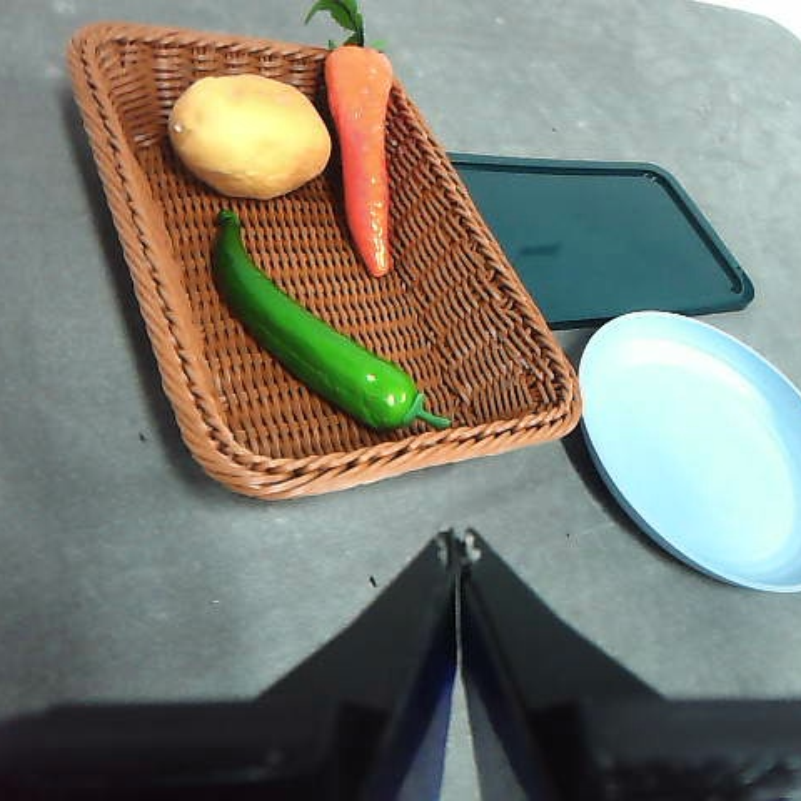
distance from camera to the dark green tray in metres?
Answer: 0.576
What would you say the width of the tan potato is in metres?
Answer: 0.085
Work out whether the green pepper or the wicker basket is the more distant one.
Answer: green pepper
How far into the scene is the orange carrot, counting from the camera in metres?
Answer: 0.433
